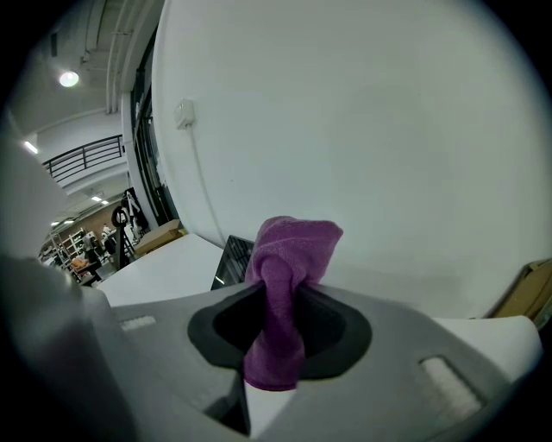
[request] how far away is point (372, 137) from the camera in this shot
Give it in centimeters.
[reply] It's roughly 15 cm from the lens.
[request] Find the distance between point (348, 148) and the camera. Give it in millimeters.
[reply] It's roughly 179 mm from the lens.
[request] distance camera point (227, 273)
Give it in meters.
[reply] It's 0.20 m away.
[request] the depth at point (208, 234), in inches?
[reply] 22 in or so.
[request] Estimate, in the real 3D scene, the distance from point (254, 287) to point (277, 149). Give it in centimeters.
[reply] Estimated: 25 cm.
